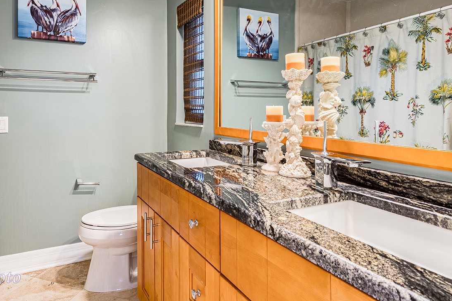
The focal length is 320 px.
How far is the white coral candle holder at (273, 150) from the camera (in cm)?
141.2
